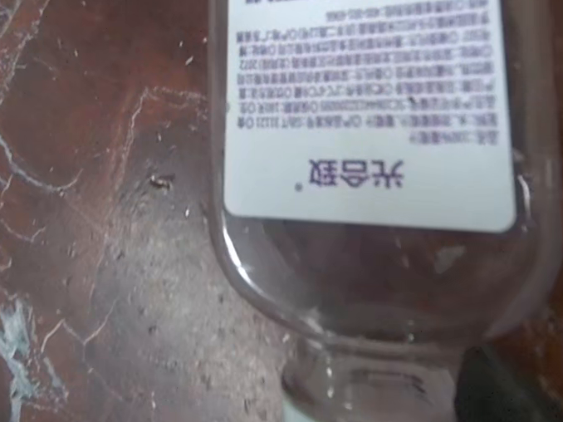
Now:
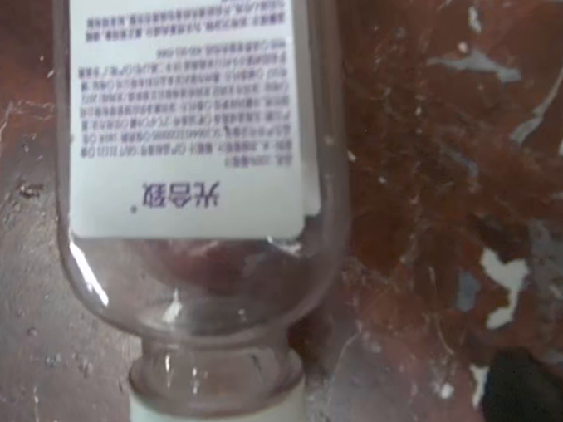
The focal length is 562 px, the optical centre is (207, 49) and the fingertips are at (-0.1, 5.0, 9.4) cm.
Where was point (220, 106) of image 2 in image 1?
[404, 75]
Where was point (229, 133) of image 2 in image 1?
[415, 105]
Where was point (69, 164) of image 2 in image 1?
[223, 137]
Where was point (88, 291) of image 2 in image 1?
[240, 277]
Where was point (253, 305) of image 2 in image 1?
[434, 320]
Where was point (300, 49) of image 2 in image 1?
[504, 11]
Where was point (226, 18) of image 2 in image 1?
out of view
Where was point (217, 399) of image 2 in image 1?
out of view
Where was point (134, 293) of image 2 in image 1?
[293, 284]
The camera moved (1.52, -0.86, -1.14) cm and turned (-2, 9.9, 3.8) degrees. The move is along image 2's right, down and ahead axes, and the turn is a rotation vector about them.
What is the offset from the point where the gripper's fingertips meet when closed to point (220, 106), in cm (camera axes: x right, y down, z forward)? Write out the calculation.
Match in image 1: (404, 75)
Lens distortion: small
Without the rotation = (404, 75) rotated by (2, -9.9, -3.8) degrees = (301, 45)
Shift in x = 301 - 220 = 81 px
Pixels from centre = 301 - 207 = 94 px
Depth = (focal length * move right - pixels from centre * move ahead) / shift = (562 * 1.52 - 94 * (-1.14)) / 81 = (854.24 - (-107.16)) / 81 = 961.4 / 81 = 11.9 cm
Right of the camera = (x - centre x) * depth / focal length = (220 - 207) * 11.9 / 562 = 0.3 cm
Down from the camera = (y - centre y) * depth / focal length = (106 - 49) * 11.9 / 562 = 1.2 cm
From the fingertips = (right, down, depth) - fingertips = (0.3, 1.2, 11.9) - (-0.1, 5.0, 9.4) = (0.4, -3.8, 2.5) cm
Between the fingers? no
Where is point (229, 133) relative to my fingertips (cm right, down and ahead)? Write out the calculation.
Match in image 1: (415, 105)
Lens distortion: small
Without the rotation = (415, 105) rotated by (2, -9.9, -3.8) degrees = (312, 73)
Shift in x = 312 - 229 = 83 px
Pixels from centre = 312 - 207 = 105 px
Depth = (focal length * move right - pixels from centre * move ahead) / shift = (562 * 1.52 - 105 * (-1.14)) / 83 = (854.24 - (-119.7)) / 83 = 973.94 / 83 = 11.7 cm
Right of the camera: about 0.5 cm
Down from the camera: about 1.6 cm
From the fingertips = (right, down, depth) - fingertips = (0.5, 1.6, 11.7) - (-0.1, 5.0, 9.4) = (0.6, -3.4, 2.3) cm
Between the fingers? no
